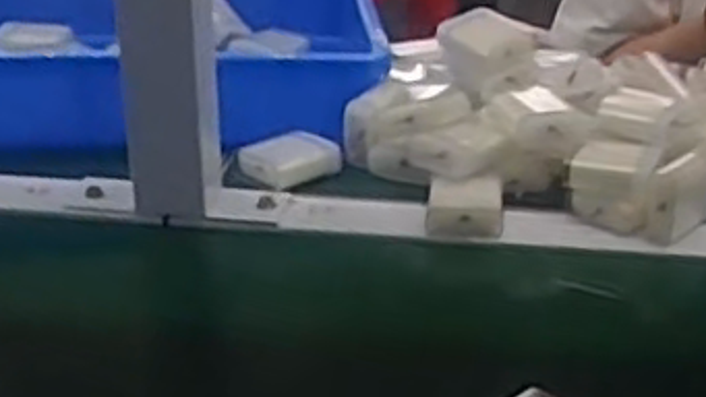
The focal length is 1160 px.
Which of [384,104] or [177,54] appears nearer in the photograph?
[177,54]

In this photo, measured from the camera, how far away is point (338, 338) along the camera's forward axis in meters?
0.73

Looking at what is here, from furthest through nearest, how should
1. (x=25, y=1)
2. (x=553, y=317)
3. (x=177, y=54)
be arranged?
1. (x=25, y=1)
2. (x=553, y=317)
3. (x=177, y=54)

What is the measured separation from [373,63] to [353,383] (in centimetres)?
20.2

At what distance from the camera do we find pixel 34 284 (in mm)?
659

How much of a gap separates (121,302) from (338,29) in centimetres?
33.6

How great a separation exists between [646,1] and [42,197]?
55.8 centimetres

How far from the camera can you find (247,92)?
72.2 cm

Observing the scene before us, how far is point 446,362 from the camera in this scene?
755 millimetres

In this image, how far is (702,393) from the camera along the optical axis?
1.12m

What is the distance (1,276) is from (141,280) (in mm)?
76

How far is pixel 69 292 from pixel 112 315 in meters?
0.03

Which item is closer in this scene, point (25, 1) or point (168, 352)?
point (168, 352)

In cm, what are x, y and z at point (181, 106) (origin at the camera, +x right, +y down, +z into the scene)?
(-8.9, -4.8, 62.9)

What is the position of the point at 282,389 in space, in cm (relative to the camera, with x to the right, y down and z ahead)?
(-4.4, 12.0, 72.8)

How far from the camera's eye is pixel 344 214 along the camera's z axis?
2.178 ft

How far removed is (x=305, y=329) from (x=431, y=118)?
0.15 meters

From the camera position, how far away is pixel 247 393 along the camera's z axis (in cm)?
72.2

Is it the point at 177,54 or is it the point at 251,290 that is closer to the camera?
the point at 177,54

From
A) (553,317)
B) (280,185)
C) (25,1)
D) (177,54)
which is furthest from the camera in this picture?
(25,1)

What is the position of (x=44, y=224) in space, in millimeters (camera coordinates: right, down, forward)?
(-166, 15, 654)

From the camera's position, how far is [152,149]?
24.98 inches

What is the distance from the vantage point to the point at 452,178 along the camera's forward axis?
660 millimetres
